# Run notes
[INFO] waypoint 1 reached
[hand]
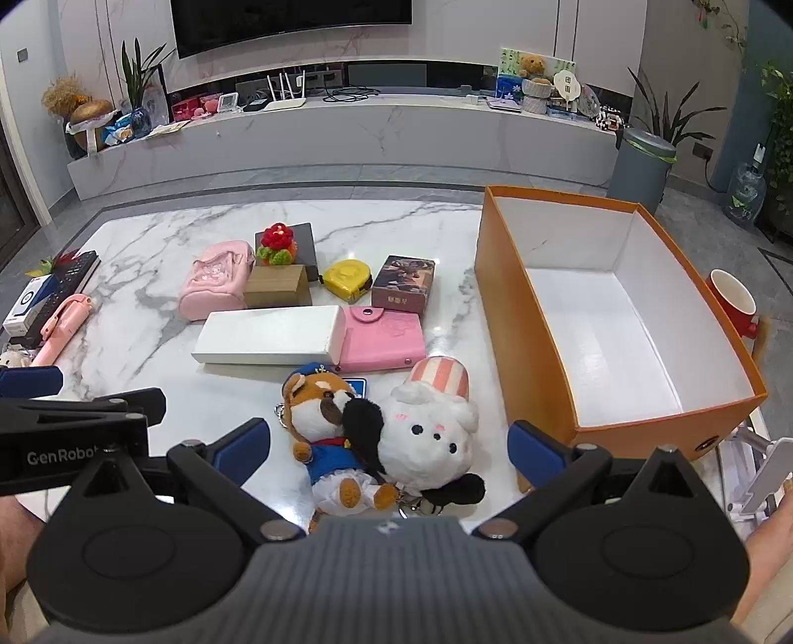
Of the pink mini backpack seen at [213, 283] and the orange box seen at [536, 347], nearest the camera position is the orange box.
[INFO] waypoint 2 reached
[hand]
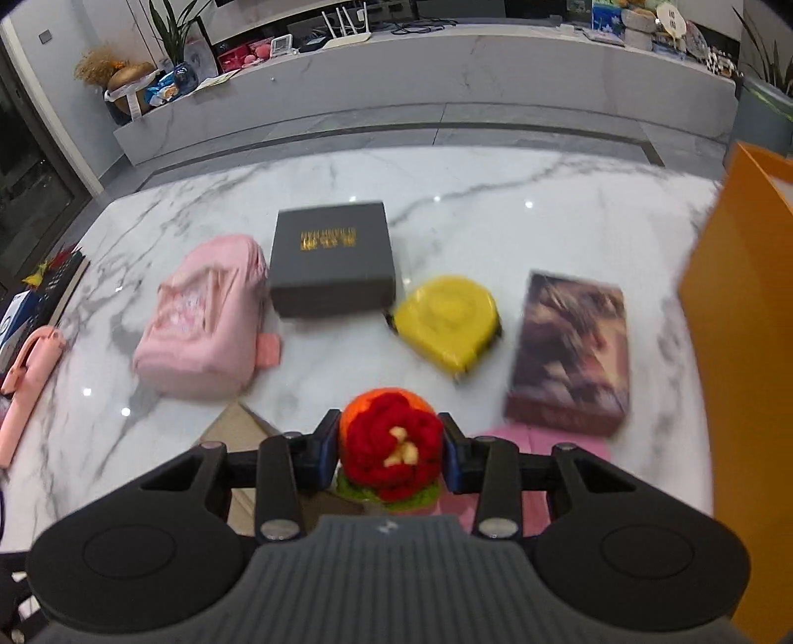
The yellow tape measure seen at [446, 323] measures 5 cm across.
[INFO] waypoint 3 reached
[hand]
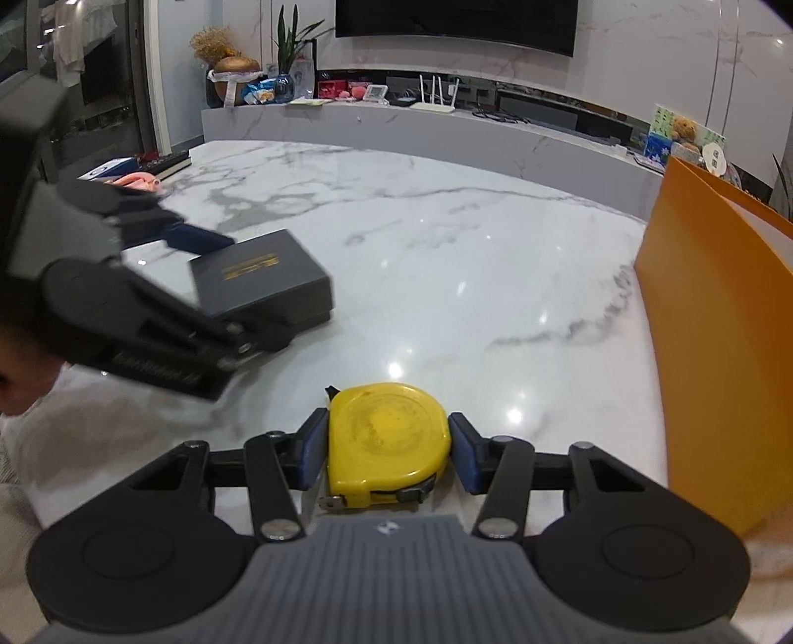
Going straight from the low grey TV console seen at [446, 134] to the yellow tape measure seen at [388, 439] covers 165 cm.
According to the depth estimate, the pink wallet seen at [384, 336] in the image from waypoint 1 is 36 cm from the camera.
